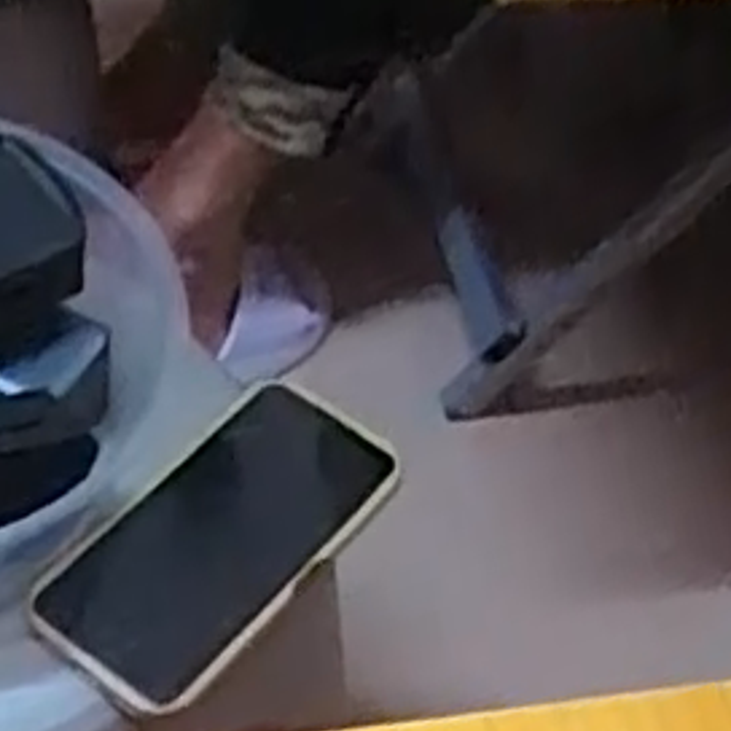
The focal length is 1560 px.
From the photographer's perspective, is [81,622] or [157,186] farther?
[157,186]

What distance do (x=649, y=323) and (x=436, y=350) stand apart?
15.0 cm

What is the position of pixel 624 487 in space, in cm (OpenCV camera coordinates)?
(18.9, 9.0, 115.6)

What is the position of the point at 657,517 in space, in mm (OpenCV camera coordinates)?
(214, 112, 1165)

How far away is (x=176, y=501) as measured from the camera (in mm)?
659

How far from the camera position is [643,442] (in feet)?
3.743

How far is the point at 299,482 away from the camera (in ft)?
2.197

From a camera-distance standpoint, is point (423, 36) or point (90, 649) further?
point (423, 36)

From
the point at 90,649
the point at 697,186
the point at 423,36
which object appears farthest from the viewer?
the point at 423,36

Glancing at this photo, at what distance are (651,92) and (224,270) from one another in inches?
11.76

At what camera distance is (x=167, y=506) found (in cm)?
65.5

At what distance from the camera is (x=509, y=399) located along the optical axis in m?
1.116

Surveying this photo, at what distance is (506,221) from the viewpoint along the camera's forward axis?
3.693 feet

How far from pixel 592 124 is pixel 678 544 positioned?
0.321 m

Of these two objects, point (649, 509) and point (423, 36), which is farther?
point (423, 36)

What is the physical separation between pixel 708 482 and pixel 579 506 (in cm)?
9.4

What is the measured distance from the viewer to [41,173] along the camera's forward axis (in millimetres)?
661

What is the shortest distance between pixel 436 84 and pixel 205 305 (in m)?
0.285

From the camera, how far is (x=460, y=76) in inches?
46.82

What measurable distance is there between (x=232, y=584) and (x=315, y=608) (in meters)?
0.040

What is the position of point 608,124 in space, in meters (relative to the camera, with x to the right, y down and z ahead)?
(0.161, -0.160, 1.053)

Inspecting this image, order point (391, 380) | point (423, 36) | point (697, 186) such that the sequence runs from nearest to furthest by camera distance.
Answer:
point (697, 186) → point (391, 380) → point (423, 36)

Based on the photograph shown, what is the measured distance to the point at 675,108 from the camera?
0.993m
